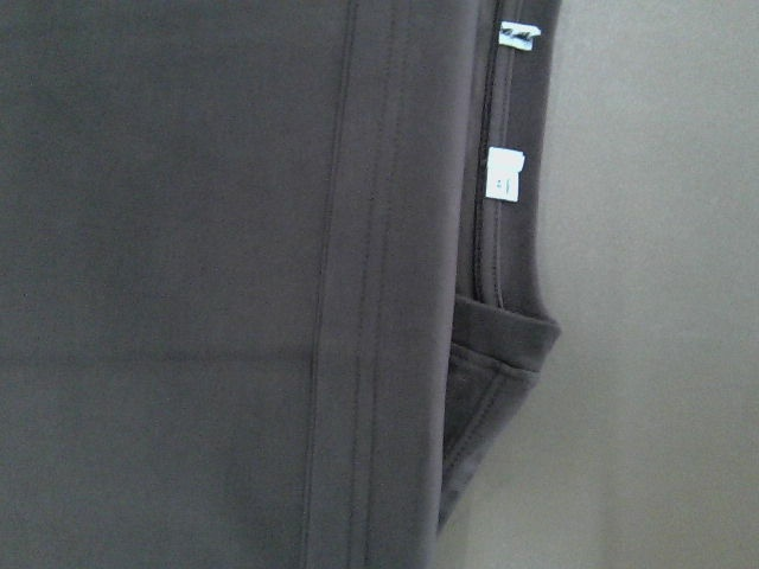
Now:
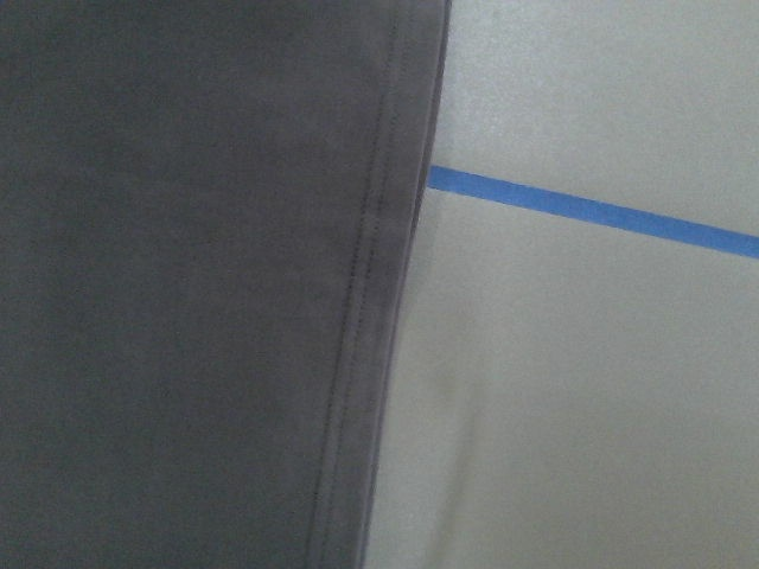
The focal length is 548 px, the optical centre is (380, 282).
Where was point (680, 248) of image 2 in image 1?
out of view
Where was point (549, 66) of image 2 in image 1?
out of view
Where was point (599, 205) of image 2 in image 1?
out of view
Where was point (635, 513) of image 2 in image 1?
out of view
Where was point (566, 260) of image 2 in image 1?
out of view
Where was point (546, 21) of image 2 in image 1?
out of view
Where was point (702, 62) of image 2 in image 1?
out of view
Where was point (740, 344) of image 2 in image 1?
out of view
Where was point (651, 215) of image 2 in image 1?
out of view
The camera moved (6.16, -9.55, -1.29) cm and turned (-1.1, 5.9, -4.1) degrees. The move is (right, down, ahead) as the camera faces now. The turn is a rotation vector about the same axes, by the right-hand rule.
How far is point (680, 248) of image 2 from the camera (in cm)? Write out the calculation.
Match in image 1: out of view, so can't triangulate
Estimated depth ≈ 24.7 cm
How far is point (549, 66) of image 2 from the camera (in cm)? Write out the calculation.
Match in image 1: out of view, so can't triangulate
Estimated depth ≈ 24.4 cm
